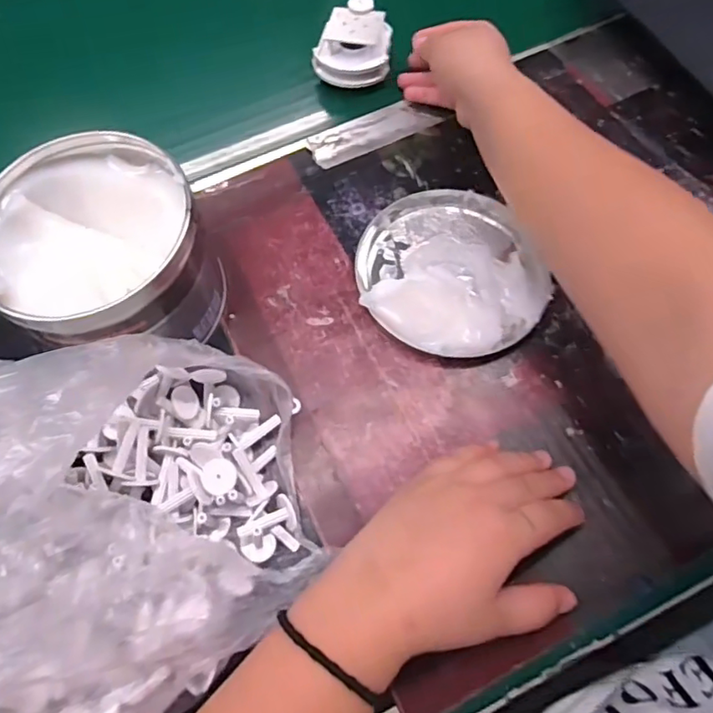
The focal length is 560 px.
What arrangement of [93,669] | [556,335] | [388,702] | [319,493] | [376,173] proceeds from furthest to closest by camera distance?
[376,173] > [556,335] > [319,493] > [388,702] > [93,669]

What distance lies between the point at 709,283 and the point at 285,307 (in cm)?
24.3

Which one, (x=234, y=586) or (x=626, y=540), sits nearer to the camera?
(x=234, y=586)

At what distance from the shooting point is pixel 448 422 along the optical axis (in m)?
0.37

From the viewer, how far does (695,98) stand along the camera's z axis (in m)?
0.45

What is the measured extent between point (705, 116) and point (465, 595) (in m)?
0.41

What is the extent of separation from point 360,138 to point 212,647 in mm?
366

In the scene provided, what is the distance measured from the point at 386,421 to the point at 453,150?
226mm

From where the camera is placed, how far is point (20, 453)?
236mm

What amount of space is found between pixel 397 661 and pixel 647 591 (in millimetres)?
148

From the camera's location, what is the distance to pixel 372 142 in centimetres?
44.6

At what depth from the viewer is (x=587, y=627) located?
32.7cm

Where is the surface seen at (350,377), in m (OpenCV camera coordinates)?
(-0.006, 0.011, 0.375)

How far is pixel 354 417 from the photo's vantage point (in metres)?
0.37

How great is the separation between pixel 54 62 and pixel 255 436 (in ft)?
1.98

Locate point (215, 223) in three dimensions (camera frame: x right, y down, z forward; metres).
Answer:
(-0.109, -0.103, 0.413)

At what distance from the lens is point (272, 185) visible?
427 millimetres

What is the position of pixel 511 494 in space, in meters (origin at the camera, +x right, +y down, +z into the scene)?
(0.078, 0.068, 0.312)

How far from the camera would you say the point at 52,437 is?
0.794 feet

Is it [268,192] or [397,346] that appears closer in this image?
[397,346]

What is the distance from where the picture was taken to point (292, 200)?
42.3 cm

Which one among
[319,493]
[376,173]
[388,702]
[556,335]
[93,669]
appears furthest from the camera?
[376,173]

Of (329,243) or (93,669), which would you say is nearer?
(93,669)
